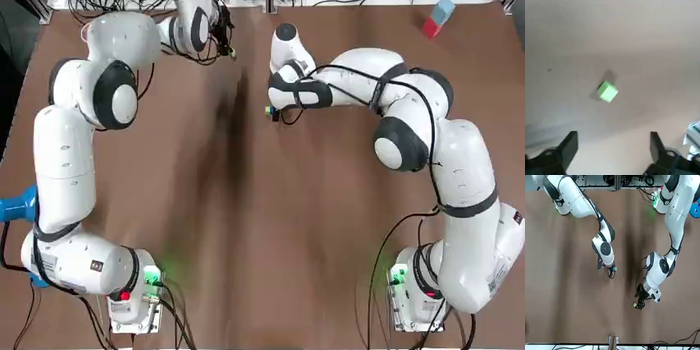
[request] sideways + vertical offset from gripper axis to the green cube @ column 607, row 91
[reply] 14 millimeters left / 41 millimeters up
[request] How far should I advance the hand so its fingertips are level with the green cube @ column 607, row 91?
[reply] ~55 millimeters
